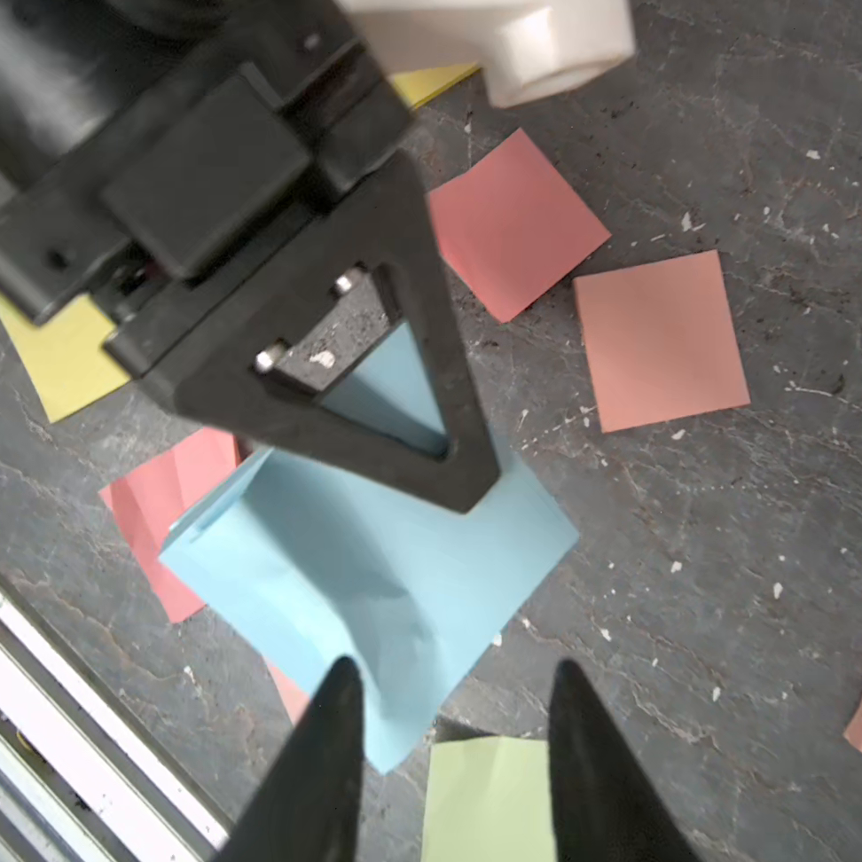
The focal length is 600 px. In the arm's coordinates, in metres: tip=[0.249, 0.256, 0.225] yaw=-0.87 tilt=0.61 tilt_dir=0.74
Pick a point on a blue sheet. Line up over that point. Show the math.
Blue sheet: at (337, 568)
Going straight down, the gripper lands at: (477, 514)
Offset right in the picture: about -0.033 m
Offset up in the picture: about 0.008 m (measured in the arm's xy plane; from this camera angle, the point appears below the landing spot)
Picture right, in the arm's axes = (cos(yaw), sin(yaw)) = (cos(-0.87), sin(-0.87)) = (0.645, -0.764)
Picture up, in the arm's axes = (-sin(yaw), cos(yaw)) = (0.764, 0.645)
Move = offset right * picture right + offset up * picture up = -0.033 * (0.645, -0.764) + 0.008 * (0.764, 0.645) = (-0.015, 0.030) m
Target = tip + move = (0.249, 0.256) + (-0.015, 0.030) = (0.234, 0.286) m
Length of the move = sqrt((-0.015)^2 + 0.030^2) = 0.034 m
Lined up to begin with (within 0.02 m)? 0.034 >= 0.02, so no
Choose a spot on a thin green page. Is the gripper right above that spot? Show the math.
Thin green page: at (485, 803)
Going straight down, the gripper lands at: (477, 514)
Offset right in the picture: about 0.003 m
Offset up in the picture: about -0.131 m
Picture right, in the arm's axes = (cos(yaw), sin(yaw)) = (cos(-0.87), sin(-0.87)) = (0.645, -0.764)
Picture up, in the arm's axes = (-sin(yaw), cos(yaw)) = (0.764, 0.645)
Move = offset right * picture right + offset up * picture up = 0.003 * (0.645, -0.764) + (-0.131) * (0.764, 0.645) = (-0.098, -0.087) m
Target = tip + move = (0.249, 0.256) + (-0.098, -0.087) = (0.151, 0.169) m
Length of the move = sqrt((-0.098)^2 + (-0.087)^2) = 0.131 m
Lined up (within 0.02 m)? 0.131 >= 0.02, so no
